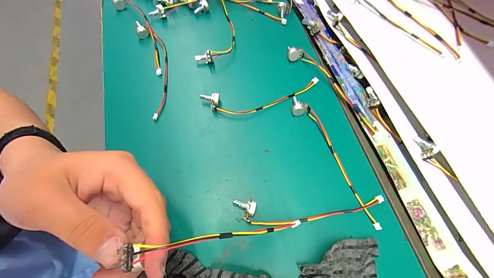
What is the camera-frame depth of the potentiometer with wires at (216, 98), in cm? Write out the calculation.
Edges: (201, 99), (318, 81)
Physical size across the view ~ 15.5 cm
Apparent size = sqrt((318 - 201)**2 + (99 - 81)**2) = 118 px
Focal length ~ 220 px
Distance from the camera = focal length * physical size / apparent size = 220 * 15.5 / 118 = 28.9 cm
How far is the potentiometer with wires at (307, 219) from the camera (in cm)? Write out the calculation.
Edges: (244, 220), (384, 200)
Physical size across the view ~ 15.0 cm
Apparent size = sqrt((384 - 244)**2 + (220 - 200)**2) = 141 px
Distance from the camera = focal length * physical size / apparent size = 220 * 15.0 / 141 = 23.4 cm
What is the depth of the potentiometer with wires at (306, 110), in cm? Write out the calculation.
Edges: (292, 103), (382, 227)
Physical size across the view ~ 18.0 cm
Apparent size = sqrt((382 - 292)**2 + (227 - 103)**2) = 153 px
Distance from the camera = focal length * physical size / apparent size = 220 * 18.0 / 153 = 25.9 cm
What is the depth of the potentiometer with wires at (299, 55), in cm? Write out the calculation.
Edges: (287, 49), (375, 131)
Physical size across the view ~ 16.0 cm
Apparent size = sqrt((375 - 287)**2 + (131 - 49)**2) = 120 px
Distance from the camera = focal length * physical size / apparent size = 220 * 16.0 / 120 = 29.3 cm
